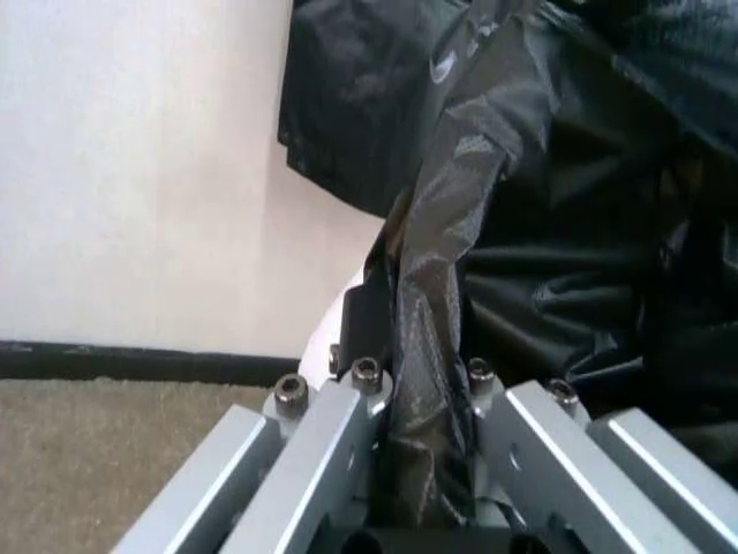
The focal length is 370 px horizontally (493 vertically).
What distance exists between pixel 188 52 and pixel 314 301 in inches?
11.66

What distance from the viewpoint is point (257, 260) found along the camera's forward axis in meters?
0.50

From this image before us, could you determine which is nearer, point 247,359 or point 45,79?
point 45,79

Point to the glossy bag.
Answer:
[542,231]

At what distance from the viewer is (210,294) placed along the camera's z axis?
0.51m

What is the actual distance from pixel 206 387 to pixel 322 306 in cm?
21.2

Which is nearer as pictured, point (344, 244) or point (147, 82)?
point (147, 82)

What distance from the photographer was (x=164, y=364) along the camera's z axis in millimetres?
552

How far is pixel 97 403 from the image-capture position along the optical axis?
1.698ft

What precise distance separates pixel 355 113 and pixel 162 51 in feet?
0.63

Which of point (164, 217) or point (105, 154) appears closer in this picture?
point (105, 154)

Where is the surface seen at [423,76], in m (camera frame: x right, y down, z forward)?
(0.044, -0.119, 0.295)

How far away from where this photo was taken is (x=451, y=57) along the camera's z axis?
29.3 centimetres

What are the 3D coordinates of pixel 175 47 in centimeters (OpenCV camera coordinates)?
(-18.0, -16.1, 34.7)

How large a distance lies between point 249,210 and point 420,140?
0.778 feet

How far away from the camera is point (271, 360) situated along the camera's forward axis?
0.61m

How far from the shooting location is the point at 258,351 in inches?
23.36

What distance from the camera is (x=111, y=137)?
1.231ft
